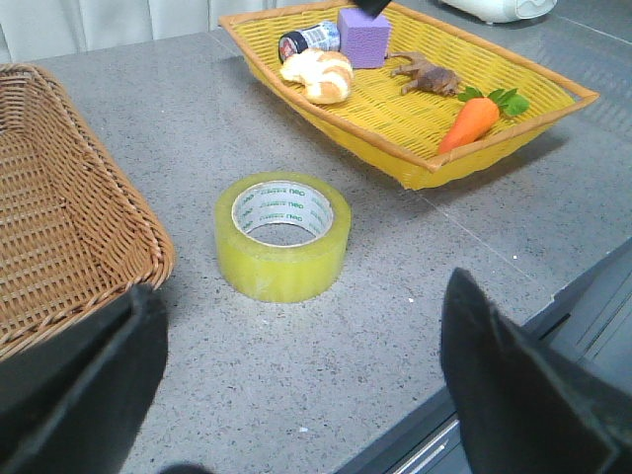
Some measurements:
depth reading for the surface at <74, 276> (meters): 0.37
lens-to-surface at <29, 41> distance (meters): 0.63
measured depth of the surface at <580, 43> (meters): 0.87
